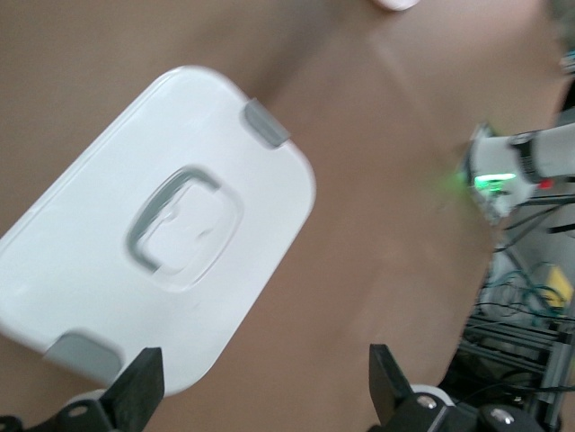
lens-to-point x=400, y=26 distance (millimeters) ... 805
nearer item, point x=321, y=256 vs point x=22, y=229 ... point x=22, y=229
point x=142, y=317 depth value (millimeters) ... 357
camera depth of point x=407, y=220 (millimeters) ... 795
